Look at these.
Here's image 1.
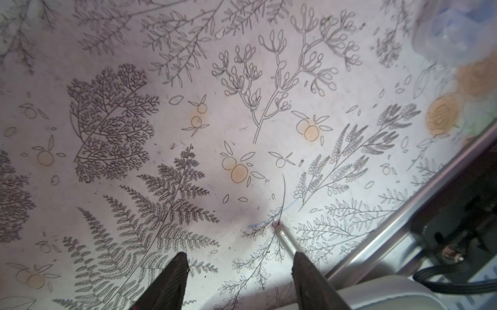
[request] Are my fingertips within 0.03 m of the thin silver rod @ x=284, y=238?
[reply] No.
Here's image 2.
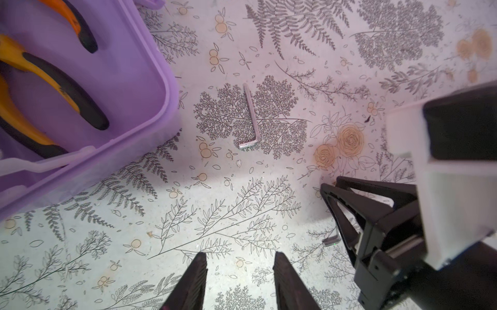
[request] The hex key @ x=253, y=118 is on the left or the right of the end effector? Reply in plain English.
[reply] Right, as far as I can tell.
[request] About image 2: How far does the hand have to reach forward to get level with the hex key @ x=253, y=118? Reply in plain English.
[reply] Around 0.132 m to go.
